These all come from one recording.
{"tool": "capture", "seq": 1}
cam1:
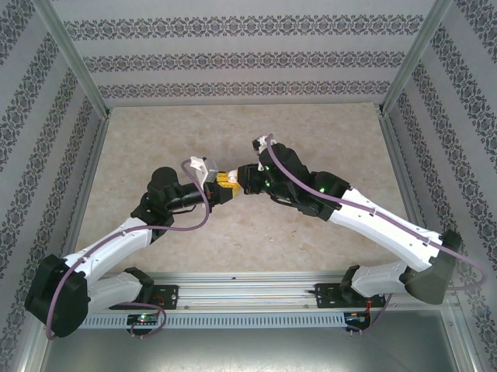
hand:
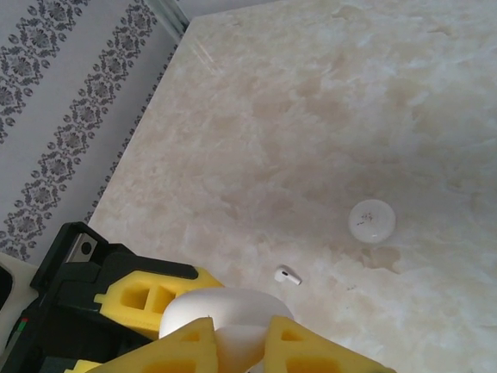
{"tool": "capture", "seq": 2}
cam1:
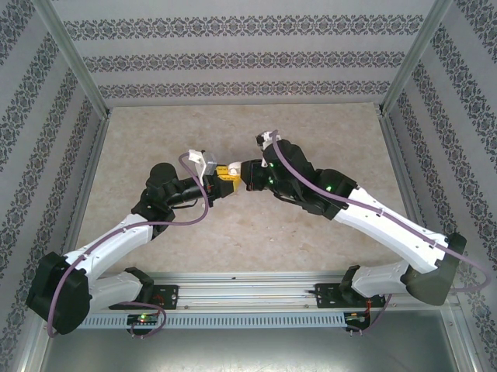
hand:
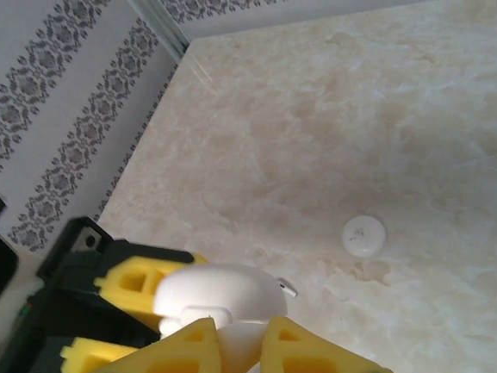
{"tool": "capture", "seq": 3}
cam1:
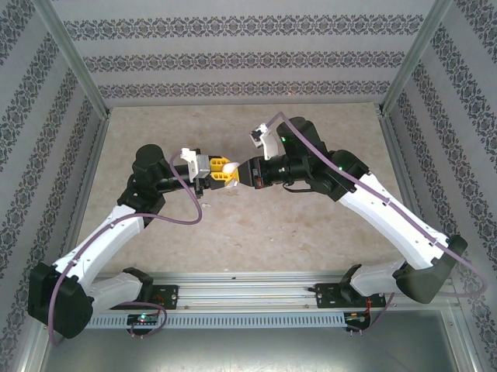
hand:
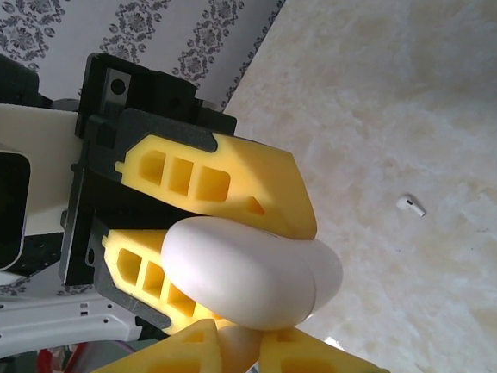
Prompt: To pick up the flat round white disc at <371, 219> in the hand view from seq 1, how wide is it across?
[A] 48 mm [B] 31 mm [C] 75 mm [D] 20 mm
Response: A

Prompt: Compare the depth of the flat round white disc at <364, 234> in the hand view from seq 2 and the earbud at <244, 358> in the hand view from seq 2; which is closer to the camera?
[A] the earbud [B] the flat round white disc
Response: A

